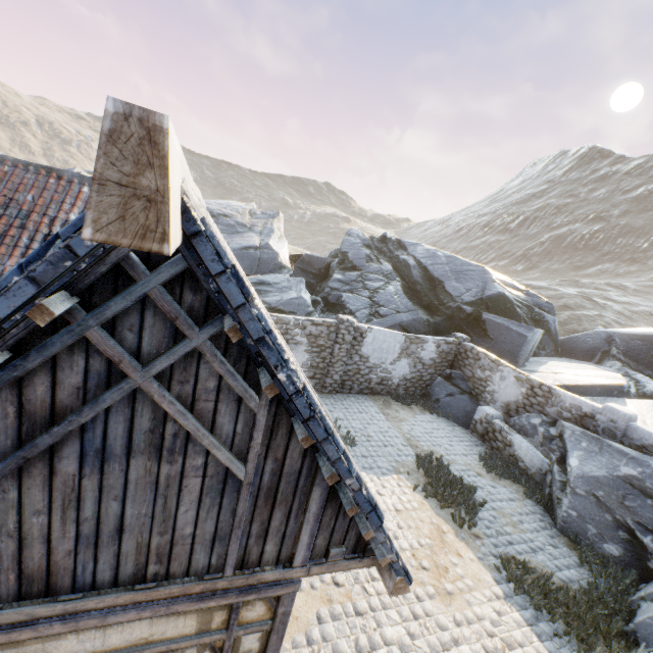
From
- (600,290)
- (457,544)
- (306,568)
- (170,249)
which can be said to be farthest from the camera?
(600,290)

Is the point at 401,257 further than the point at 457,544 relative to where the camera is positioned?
Yes

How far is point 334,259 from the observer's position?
2306cm

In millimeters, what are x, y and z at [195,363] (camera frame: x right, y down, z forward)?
(-838, 238, 2088)

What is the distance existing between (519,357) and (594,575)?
9.54 meters

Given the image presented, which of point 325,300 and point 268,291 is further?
point 325,300

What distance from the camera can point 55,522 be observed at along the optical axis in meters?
2.13

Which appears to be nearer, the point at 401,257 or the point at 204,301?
the point at 204,301

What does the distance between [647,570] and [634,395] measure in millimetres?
9391

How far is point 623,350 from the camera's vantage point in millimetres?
17297

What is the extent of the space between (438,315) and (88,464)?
57.9 feet

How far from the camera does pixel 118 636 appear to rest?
8.34 feet

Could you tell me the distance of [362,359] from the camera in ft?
44.7

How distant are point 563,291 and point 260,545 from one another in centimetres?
4702

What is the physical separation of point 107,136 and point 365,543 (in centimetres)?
359

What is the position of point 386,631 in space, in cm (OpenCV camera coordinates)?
(100, 511, 548)

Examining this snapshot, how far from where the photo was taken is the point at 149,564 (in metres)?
2.46

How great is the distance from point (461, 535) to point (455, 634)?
2436mm

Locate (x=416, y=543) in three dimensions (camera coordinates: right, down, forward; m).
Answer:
(2.03, 4.87, 7.34)

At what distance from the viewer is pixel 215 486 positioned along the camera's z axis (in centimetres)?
242

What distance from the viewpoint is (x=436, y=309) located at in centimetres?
1830

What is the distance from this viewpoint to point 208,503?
2.45m

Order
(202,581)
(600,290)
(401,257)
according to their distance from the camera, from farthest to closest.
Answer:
1. (600,290)
2. (401,257)
3. (202,581)
